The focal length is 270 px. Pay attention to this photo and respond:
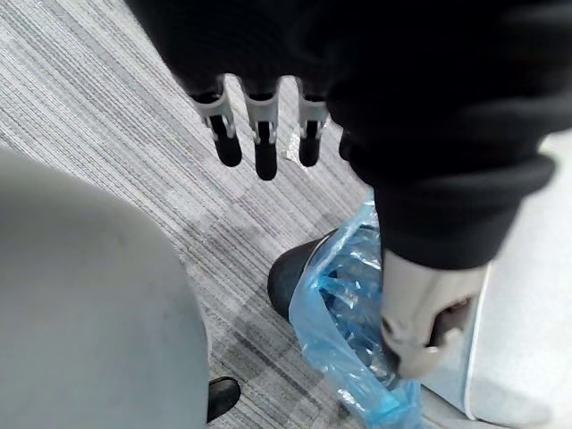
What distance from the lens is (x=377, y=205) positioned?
0.224 feet

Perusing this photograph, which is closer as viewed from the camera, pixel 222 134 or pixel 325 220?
pixel 222 134

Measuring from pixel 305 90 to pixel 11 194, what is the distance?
0.626 ft

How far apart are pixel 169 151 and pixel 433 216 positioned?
60.3 centimetres

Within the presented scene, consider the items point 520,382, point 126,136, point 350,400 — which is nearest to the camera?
point 350,400

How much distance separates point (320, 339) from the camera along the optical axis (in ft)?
0.953

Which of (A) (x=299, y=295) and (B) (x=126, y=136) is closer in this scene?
(A) (x=299, y=295)

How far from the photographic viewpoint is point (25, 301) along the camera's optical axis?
0.140 m

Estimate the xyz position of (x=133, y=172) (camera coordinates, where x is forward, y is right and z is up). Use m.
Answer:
(0.536, -0.318, 0.099)

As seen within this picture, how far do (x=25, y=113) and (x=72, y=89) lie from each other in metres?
0.091

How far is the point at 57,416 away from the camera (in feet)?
0.450

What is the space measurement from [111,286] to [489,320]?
0.482 m

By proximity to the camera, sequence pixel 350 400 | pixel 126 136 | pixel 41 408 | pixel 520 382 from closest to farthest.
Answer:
1. pixel 41 408
2. pixel 350 400
3. pixel 520 382
4. pixel 126 136

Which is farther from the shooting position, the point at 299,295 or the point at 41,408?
the point at 299,295

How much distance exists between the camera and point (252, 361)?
579 millimetres

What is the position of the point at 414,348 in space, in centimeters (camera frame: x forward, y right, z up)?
(9.9, 4.3, -4.6)

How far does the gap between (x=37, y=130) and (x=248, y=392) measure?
2.124 ft

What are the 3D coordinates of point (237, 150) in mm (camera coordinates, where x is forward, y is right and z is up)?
(167, -35, 44)

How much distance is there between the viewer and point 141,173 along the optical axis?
540 millimetres

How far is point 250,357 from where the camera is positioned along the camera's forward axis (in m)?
0.579

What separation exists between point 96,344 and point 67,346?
16mm

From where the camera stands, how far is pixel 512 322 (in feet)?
1.279

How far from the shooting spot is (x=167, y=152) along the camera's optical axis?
22.25 inches
